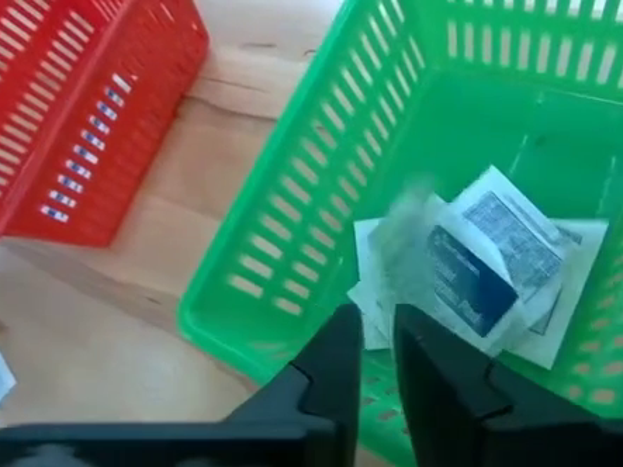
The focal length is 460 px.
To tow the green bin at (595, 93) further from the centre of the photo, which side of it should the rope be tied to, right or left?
right
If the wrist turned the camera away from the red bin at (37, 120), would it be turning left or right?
right
